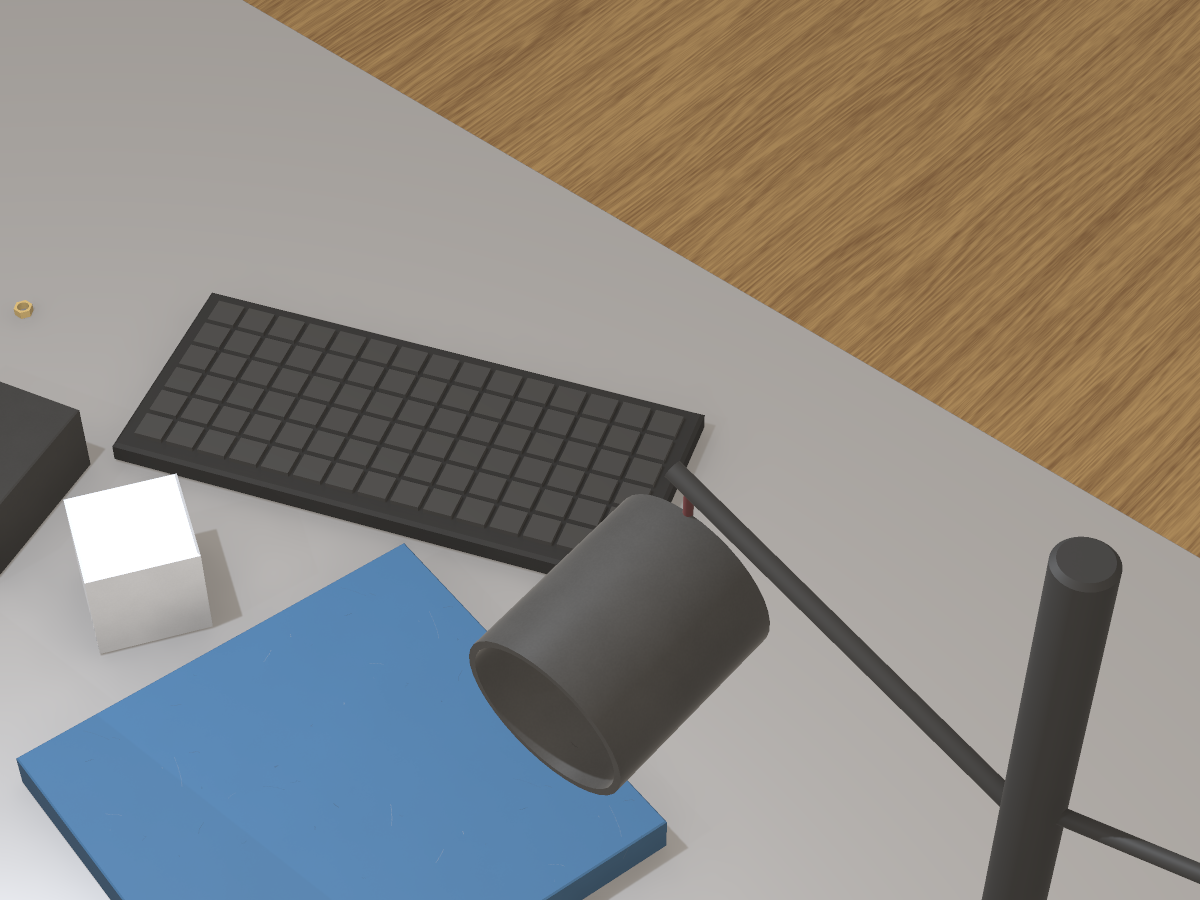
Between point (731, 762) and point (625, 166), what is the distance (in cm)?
174.6

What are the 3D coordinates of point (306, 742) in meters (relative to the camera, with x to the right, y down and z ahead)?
(-0.145, 0.144, 1.286)

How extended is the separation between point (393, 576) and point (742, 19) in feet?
6.309

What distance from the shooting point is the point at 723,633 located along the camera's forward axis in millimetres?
923

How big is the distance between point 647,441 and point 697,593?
518mm

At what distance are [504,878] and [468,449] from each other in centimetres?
28.2

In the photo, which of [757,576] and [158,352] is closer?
[757,576]

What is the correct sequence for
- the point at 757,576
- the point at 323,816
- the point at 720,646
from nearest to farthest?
1. the point at 720,646
2. the point at 323,816
3. the point at 757,576

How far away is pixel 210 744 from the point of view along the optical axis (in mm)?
1285

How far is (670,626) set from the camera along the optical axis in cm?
91.0

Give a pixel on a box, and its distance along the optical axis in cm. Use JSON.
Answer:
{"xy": [332, 768], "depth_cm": 127.6}

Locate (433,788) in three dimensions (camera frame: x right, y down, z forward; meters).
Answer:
(-0.081, 0.165, 1.268)

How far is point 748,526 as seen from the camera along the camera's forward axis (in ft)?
4.632

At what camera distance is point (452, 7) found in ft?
10.444

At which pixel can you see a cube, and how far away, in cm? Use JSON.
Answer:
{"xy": [139, 563], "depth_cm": 131.5}

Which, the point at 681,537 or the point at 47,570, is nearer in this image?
the point at 681,537

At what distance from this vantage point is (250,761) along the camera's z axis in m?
1.278

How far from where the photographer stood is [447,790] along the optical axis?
1267 mm

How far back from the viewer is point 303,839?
4.092ft
